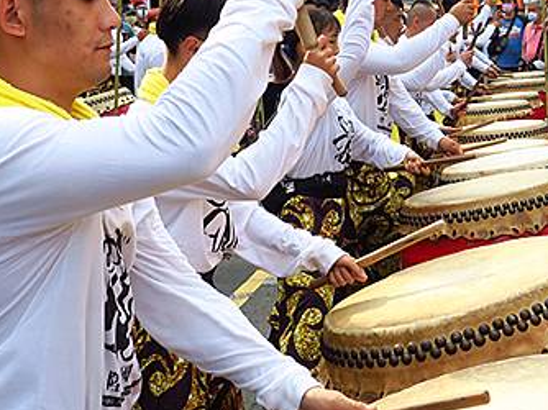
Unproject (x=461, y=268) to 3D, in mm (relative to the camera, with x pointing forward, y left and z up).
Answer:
(2633, -523, -176)

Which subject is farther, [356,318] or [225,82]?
[356,318]

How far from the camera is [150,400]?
2.34 metres

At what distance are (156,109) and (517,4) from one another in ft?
54.7

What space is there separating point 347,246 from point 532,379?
232 cm

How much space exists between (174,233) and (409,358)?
0.75 metres

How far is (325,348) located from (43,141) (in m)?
1.24

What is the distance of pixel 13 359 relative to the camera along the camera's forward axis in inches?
56.4

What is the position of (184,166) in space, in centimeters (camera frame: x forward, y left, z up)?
(133, 12, 5)

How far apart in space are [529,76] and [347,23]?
973 centimetres

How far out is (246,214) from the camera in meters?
2.98

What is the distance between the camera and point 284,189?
3945mm

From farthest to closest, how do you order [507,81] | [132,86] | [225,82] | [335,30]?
[132,86], [507,81], [335,30], [225,82]

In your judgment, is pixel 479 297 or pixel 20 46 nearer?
pixel 20 46

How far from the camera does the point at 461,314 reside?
209cm

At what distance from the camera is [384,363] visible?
7.04 ft

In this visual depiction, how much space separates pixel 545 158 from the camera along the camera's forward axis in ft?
13.4

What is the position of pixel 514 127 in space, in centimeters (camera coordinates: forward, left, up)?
(565, -144, 47)

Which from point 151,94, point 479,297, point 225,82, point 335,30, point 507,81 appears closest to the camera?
point 225,82

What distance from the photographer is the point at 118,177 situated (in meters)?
1.32

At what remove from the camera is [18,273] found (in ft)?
4.63

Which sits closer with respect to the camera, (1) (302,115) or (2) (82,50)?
(2) (82,50)

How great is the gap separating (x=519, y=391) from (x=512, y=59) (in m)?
16.1
